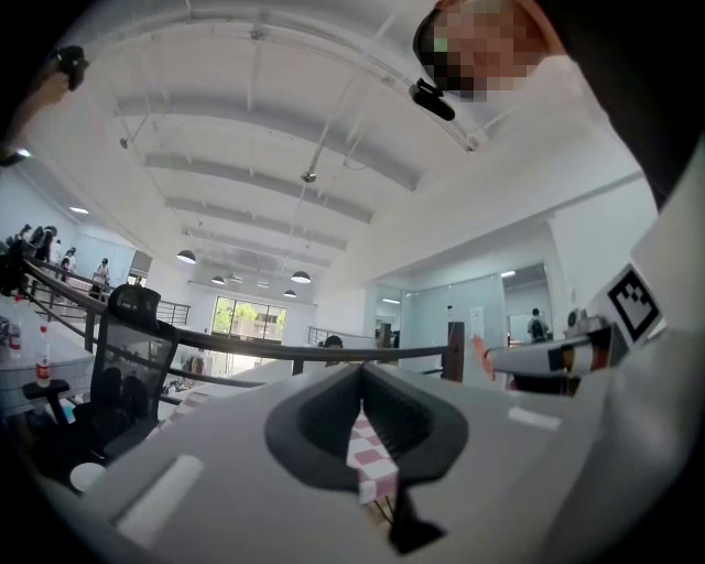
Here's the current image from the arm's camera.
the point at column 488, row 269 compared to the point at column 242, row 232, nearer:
The point at column 488, row 269.
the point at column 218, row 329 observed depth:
15.7ft.
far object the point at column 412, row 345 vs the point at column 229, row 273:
The point at column 229, row 273.
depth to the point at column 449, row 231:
6.6ft.
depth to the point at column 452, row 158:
6.4ft.
